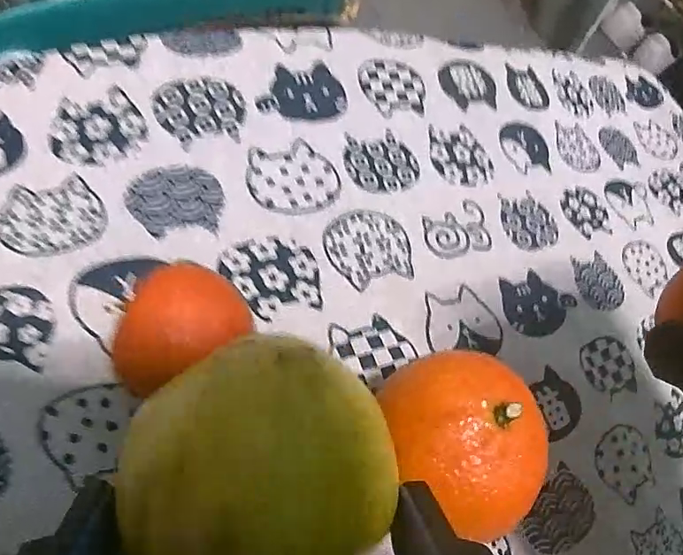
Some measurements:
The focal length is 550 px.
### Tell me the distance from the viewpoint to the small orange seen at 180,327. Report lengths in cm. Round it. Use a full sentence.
From the look of it, the small orange seen at 180,327 is 15 cm from the camera.

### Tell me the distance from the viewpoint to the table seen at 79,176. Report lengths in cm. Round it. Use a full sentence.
From the look of it, the table seen at 79,176 is 20 cm from the camera.

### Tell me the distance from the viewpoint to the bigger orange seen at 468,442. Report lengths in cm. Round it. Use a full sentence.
From the look of it, the bigger orange seen at 468,442 is 15 cm from the camera.

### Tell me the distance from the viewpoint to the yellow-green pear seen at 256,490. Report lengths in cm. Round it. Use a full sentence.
From the look of it, the yellow-green pear seen at 256,490 is 9 cm from the camera.

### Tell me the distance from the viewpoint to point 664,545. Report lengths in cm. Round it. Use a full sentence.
From the look of it, point 664,545 is 20 cm from the camera.

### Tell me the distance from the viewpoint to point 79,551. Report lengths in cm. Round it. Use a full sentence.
From the look of it, point 79,551 is 7 cm from the camera.

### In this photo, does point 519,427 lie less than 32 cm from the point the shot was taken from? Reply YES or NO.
YES

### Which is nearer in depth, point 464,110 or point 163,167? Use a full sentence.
In this photo, of point 464,110 and point 163,167, the one closer to the camera is point 163,167.

